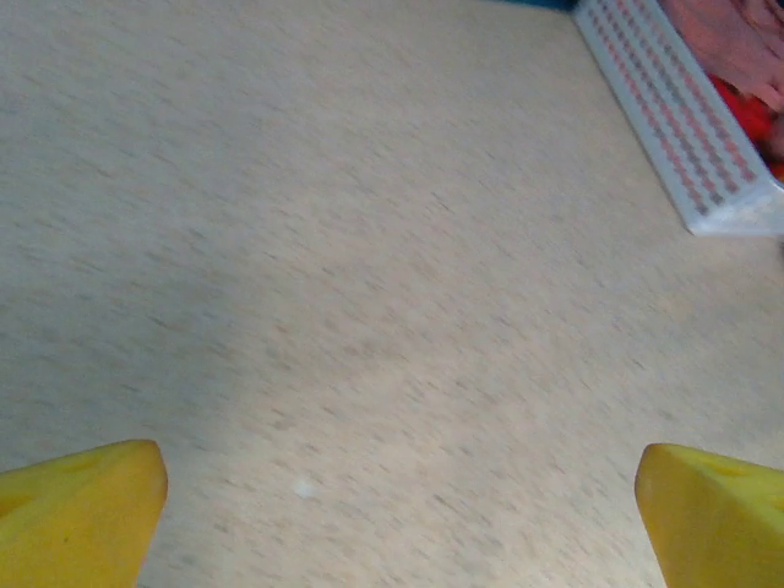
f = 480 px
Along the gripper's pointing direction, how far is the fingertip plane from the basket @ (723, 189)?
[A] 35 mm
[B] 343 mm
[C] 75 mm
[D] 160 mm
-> B
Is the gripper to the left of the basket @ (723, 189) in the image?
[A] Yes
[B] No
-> A
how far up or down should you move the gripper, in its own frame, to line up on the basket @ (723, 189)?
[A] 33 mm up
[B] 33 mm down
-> B
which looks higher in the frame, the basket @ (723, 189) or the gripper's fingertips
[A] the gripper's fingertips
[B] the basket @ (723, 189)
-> B
